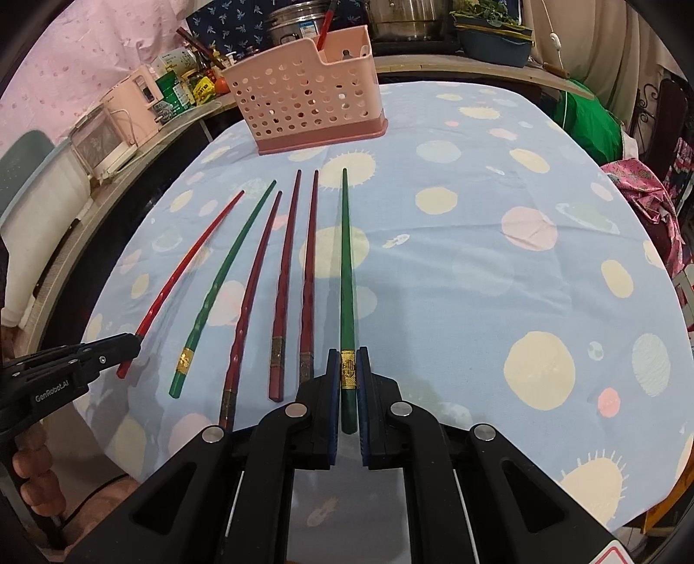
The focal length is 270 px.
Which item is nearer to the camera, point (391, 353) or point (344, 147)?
point (391, 353)

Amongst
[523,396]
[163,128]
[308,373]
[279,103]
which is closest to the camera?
[523,396]

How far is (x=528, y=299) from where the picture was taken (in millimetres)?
140

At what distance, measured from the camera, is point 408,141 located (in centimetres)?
26.5

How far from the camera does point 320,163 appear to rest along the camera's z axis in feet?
0.900

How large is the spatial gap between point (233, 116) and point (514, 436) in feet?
3.208

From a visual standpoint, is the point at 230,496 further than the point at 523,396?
No

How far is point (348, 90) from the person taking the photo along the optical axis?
0.241 m

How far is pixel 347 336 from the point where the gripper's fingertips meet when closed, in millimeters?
15

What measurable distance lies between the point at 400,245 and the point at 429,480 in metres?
0.158

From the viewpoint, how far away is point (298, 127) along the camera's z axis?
291 mm

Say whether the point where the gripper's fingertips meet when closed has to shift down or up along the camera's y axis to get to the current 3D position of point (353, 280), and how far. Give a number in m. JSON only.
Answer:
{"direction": "up", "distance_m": 0.044}

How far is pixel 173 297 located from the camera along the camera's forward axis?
21.5 cm

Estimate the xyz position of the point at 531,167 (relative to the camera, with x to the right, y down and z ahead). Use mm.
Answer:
(185, -126, 205)

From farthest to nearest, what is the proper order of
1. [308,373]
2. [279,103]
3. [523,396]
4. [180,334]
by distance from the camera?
[279,103] → [180,334] → [308,373] → [523,396]

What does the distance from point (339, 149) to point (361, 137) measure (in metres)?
0.032

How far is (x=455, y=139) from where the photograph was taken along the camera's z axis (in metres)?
0.253

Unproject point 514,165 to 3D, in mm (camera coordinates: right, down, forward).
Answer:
(164, -125, 209)

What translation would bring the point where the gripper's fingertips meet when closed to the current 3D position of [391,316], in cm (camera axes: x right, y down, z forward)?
(2.4, -2.2, 2.9)

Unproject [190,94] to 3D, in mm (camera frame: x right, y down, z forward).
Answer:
(-625, -776, 701)

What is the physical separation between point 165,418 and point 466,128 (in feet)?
1.400

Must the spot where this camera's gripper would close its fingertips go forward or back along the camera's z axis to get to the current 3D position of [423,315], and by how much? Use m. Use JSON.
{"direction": "forward", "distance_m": 0.024}

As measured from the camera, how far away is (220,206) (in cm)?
28.1

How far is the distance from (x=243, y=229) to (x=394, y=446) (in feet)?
0.760

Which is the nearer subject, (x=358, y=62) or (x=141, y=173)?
(x=358, y=62)

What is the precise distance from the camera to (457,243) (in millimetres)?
175

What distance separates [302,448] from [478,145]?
1.016ft
